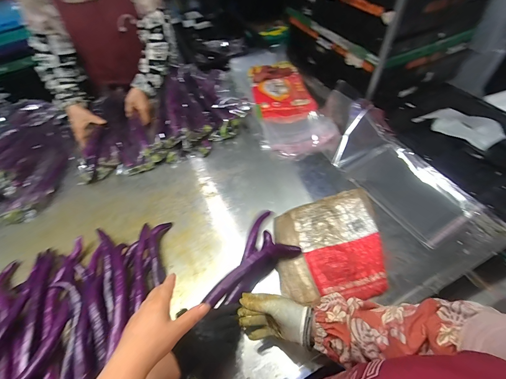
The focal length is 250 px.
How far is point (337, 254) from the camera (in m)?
0.608
